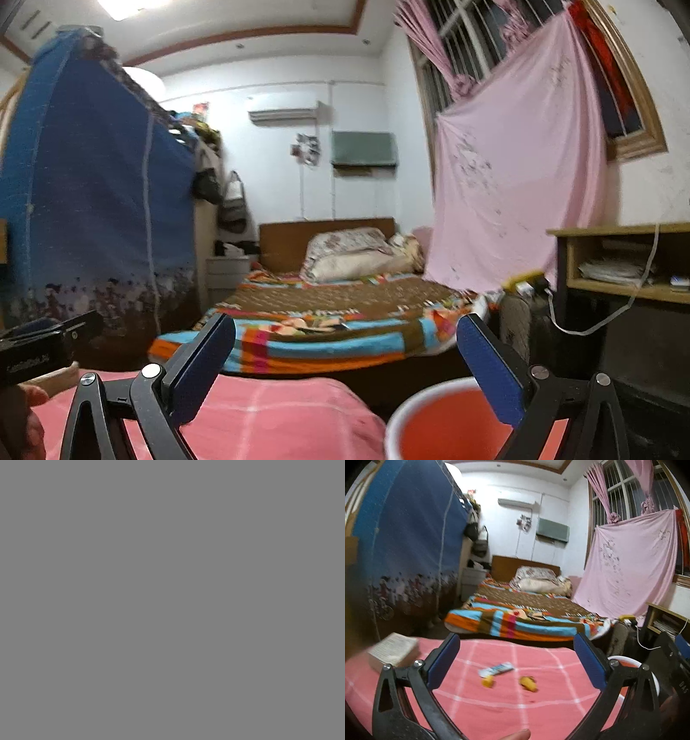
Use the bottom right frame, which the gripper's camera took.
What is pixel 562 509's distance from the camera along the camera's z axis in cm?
246.5

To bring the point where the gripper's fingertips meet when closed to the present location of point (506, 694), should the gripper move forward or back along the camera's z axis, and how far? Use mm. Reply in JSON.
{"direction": "forward", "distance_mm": 55}

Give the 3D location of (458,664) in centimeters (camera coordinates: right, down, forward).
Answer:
(-11.9, 14.2, 23.4)

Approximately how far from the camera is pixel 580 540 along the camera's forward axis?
2019 millimetres

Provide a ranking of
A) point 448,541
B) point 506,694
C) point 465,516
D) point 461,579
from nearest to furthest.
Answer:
point 506,694 → point 448,541 → point 465,516 → point 461,579

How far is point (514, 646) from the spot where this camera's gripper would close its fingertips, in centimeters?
24.1

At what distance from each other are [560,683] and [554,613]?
3.211 ft

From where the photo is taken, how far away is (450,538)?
1.250 meters

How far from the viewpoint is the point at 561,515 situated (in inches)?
98.38

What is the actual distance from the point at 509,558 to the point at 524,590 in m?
0.868

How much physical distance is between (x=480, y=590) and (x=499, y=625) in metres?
0.920

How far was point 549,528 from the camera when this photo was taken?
8.130 feet

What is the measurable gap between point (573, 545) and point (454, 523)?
2138 mm

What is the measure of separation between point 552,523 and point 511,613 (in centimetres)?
250.4

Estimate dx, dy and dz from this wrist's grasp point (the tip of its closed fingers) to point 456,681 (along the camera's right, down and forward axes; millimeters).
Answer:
(-106, 118, 55)

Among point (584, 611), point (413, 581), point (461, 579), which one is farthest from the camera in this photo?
point (461, 579)

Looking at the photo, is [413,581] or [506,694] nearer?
[506,694]

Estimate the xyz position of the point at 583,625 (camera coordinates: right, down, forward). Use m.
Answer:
(0.461, 0.190, 0.794)

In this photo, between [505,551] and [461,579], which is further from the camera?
[505,551]

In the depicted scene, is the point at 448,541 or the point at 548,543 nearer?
the point at 448,541

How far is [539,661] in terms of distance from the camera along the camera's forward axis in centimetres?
28.5

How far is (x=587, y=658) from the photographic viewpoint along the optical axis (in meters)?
0.082

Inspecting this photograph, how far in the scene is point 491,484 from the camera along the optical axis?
2198mm

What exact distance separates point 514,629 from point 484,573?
1700mm

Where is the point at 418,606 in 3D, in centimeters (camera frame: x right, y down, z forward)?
(-76.1, 7.4, 83.1)

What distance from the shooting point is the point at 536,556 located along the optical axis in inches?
104.82

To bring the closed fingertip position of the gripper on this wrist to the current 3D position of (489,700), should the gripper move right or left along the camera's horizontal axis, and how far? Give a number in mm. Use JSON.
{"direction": "left", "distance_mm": 43}
